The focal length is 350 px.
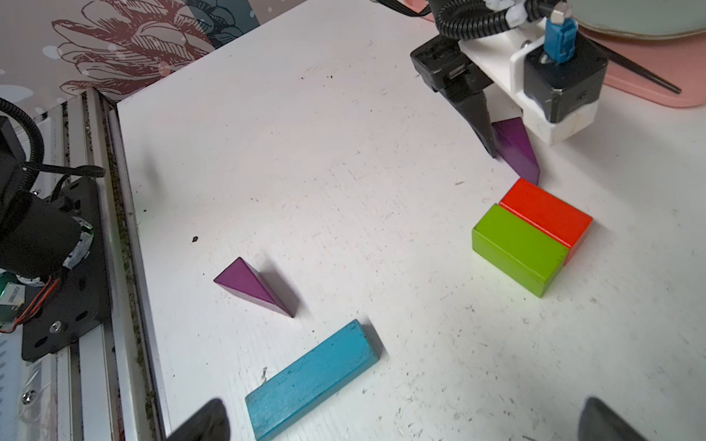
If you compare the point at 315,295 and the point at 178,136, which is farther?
the point at 178,136

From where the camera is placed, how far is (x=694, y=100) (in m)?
0.260

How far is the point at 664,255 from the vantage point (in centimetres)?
22.1

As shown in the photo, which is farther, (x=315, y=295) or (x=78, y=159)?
(x=78, y=159)

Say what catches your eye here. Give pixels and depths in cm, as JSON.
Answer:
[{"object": "purple wedge", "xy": [514, 145], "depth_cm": 27.5}]

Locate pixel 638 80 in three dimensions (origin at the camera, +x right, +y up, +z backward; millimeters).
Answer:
(274, 125, -297)

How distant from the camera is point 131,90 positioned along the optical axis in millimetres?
635

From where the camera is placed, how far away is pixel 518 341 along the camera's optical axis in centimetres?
22.7

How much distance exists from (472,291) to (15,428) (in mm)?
369

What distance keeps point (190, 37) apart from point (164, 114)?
187mm

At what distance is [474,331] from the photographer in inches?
9.44

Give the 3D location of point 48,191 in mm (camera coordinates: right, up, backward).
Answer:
(-348, 32, -466)

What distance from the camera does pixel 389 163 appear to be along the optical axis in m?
0.345

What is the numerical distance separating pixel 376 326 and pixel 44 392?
0.911ft

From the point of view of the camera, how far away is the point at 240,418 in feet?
0.872

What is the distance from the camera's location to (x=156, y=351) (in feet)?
1.109

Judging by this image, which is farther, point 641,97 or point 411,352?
point 641,97

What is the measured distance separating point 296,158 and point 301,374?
21.2 cm
